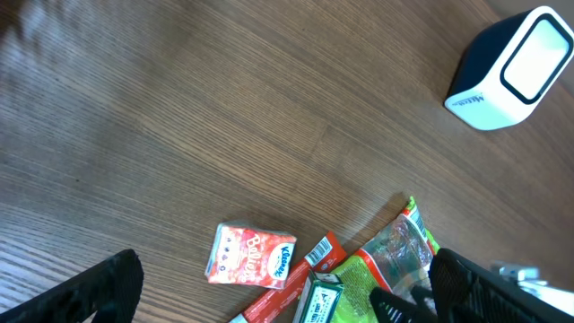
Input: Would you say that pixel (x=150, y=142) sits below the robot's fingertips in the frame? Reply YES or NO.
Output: NO.
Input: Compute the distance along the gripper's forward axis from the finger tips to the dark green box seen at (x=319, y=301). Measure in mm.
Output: It's 123 mm.
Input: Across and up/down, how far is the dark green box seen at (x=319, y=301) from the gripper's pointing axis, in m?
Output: The alignment correction needed for the dark green box seen at (x=319, y=301) in gripper coordinates is 0.032 m right and 0.173 m down.
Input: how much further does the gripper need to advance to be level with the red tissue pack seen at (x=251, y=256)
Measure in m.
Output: Roughly 0.126 m.
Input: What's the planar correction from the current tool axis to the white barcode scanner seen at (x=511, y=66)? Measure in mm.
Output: It's 253 mm right and 26 mm up in the gripper's frame.
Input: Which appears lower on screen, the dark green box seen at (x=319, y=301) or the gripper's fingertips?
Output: The dark green box seen at (x=319, y=301) is lower in the photo.
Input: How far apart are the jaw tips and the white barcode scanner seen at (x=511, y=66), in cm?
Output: 37.0 cm.
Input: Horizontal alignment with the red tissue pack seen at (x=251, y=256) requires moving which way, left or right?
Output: Left, no doubt.
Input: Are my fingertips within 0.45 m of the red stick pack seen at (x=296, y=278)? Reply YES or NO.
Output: YES
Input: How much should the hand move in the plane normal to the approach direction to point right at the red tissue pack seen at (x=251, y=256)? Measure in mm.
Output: To line the gripper up with the red tissue pack seen at (x=251, y=256) in its own frame, it should move 31 mm left and 117 mm down.
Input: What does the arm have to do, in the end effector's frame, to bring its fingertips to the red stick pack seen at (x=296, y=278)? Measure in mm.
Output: Using the gripper's own axes, the move from the fingertips to the red stick pack seen at (x=296, y=278) is 10 mm right, 172 mm down and 150 mm forward.
